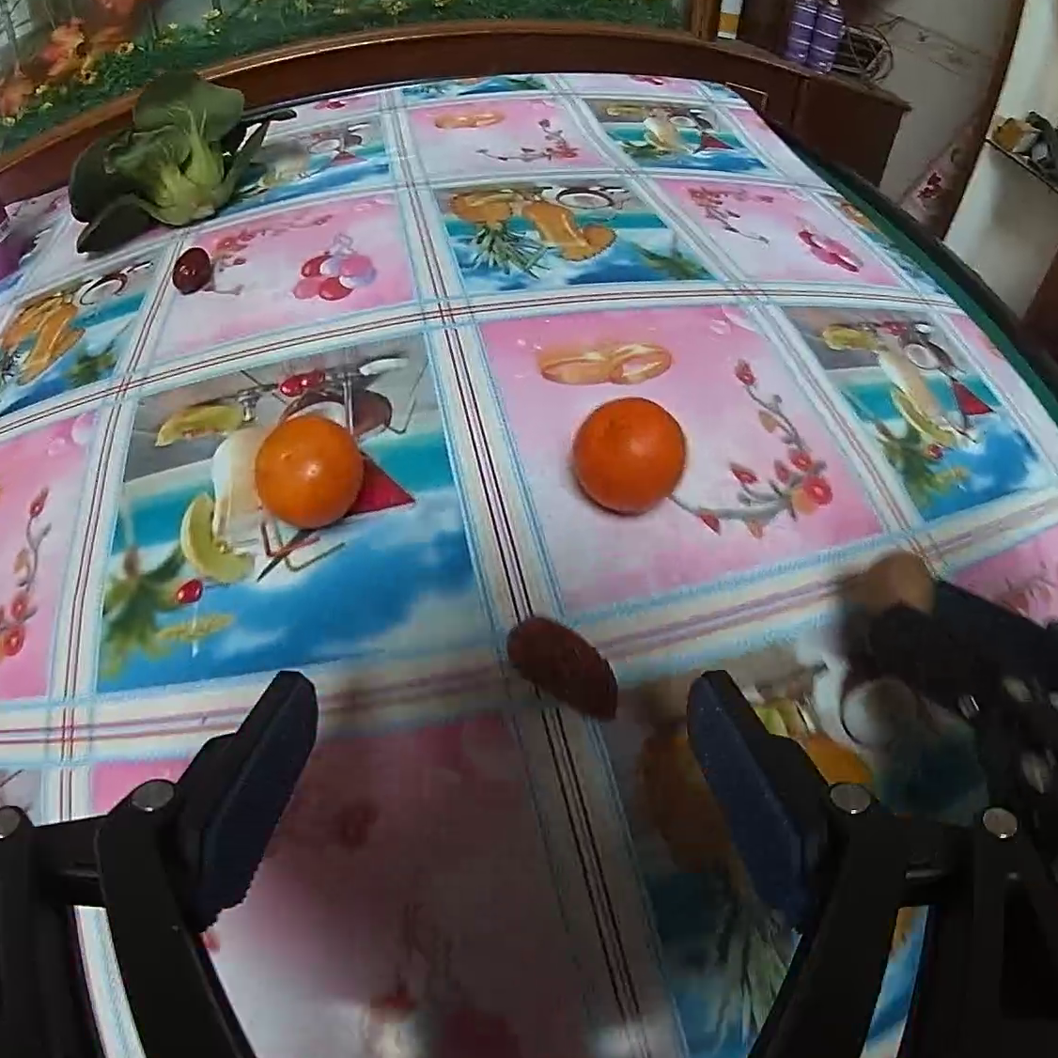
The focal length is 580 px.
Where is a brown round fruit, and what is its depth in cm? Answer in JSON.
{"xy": [896, 581], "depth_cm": 13.1}
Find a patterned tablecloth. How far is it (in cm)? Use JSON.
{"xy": [694, 287], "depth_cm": 24.4}
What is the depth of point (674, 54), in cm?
92.9
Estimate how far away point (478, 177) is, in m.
0.31
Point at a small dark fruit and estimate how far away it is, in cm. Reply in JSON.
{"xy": [192, 271], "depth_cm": 23.9}
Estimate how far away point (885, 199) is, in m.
0.33
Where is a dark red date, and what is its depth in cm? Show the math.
Pixel: (563, 665)
Opposite edges: (508, 634), (617, 696)
Size in the image = sqrt((617 - 508)^2 + (696 - 634)^2) = 125 px
Actual size ≈ 3.2 cm
Distance = focal length * actual size / size in the image = 580 * 3.2 / 125 = 14.8 cm
